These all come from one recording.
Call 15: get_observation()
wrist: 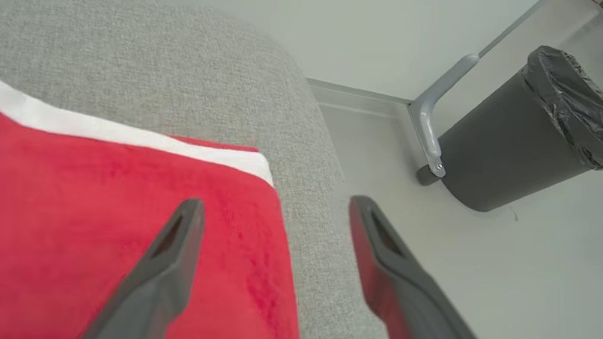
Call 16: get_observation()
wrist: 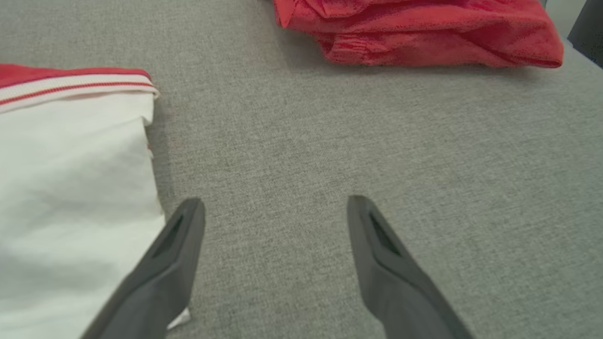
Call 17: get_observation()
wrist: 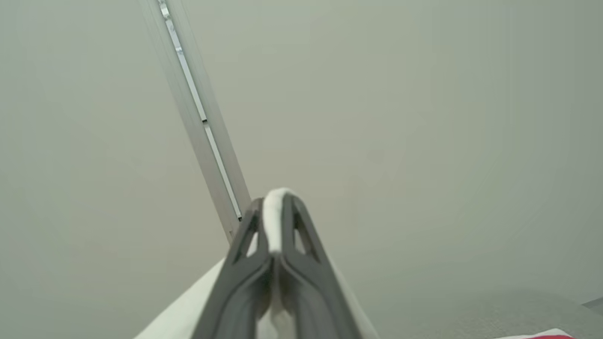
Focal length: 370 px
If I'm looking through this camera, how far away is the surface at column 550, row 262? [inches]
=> 34.0 in.
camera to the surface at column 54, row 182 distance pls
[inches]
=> 29.0 in.
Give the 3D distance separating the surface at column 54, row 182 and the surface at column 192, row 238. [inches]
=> 12.6 in.
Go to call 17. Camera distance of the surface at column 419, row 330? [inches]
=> 19.8 in.
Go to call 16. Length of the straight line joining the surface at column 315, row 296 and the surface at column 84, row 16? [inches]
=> 9.7 in.
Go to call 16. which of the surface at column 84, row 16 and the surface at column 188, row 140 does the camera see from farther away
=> The surface at column 84, row 16.
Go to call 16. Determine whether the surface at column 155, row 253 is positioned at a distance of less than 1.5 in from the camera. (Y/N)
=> N.
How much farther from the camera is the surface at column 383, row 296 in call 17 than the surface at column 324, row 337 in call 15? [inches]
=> 25.8 in.
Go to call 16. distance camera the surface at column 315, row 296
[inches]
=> 5.3 in.
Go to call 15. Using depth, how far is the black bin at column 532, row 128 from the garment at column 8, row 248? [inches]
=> 34.3 in.
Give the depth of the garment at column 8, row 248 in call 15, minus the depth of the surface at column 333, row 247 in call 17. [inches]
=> -28.3 in.
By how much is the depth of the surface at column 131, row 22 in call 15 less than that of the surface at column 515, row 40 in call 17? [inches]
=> 22.2 in.
